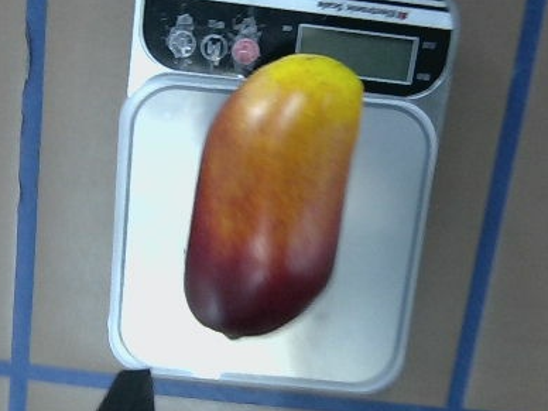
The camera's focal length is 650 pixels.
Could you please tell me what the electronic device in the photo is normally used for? It is normally used for weighing things.
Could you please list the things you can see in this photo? A red and yellow mango-like fruit in a clear tray on an electronic scale, with blue tape on the surface around it.
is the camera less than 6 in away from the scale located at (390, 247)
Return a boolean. False
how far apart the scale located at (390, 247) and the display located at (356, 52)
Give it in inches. 3.6
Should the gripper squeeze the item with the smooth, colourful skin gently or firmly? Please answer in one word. Gently
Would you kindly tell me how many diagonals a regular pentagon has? A regular pentagon has five diagonals.
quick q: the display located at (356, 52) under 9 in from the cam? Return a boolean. False
